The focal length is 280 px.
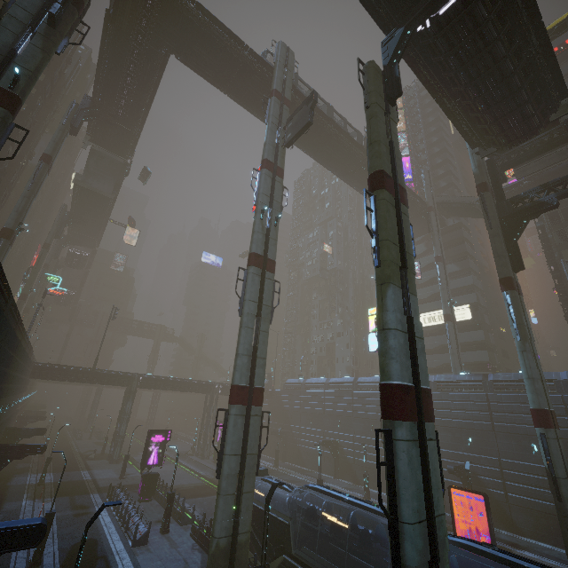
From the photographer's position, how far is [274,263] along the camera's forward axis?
21.3 meters

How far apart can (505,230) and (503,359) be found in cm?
3183

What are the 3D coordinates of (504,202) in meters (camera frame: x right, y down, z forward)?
(18.46, -6.80, 23.77)

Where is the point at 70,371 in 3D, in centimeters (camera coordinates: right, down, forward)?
(-2926, 1199, 3894)

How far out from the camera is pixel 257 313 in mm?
19109

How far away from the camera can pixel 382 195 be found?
12.1 metres

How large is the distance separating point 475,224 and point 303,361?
163 feet

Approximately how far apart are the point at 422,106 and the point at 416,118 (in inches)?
114

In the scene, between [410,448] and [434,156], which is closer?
[410,448]

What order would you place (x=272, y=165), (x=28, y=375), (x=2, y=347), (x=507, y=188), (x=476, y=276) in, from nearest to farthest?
1. (x=2, y=347)
2. (x=272, y=165)
3. (x=28, y=375)
4. (x=507, y=188)
5. (x=476, y=276)

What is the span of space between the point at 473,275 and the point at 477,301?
19.3ft

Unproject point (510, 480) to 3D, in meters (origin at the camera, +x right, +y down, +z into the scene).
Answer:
(21.48, 18.62, 26.91)

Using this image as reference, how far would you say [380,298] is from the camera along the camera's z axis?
10.6 meters

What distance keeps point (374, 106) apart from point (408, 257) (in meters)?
8.24

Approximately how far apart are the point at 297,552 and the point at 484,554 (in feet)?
29.4

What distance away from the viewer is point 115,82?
3186cm

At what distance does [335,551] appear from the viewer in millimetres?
15938

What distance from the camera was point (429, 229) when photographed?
45.5 m

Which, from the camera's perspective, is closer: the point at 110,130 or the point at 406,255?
the point at 406,255

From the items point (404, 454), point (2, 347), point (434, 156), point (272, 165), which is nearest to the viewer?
point (404, 454)

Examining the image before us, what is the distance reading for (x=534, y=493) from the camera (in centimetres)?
2545

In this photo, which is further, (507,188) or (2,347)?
(507,188)

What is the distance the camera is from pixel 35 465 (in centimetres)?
3600
